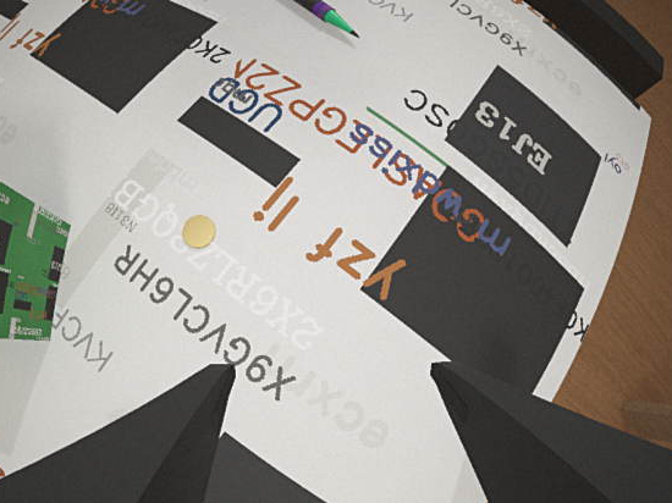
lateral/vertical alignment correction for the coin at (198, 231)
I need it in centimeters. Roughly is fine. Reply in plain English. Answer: Move 8 centimetres left and 3 centimetres up.
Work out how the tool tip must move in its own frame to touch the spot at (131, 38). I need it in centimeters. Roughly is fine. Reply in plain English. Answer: Head 16 centimetres left, 20 centimetres up and 20 centimetres forward.
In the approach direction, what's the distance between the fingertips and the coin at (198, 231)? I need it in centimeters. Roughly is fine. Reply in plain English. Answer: 14 centimetres ahead.
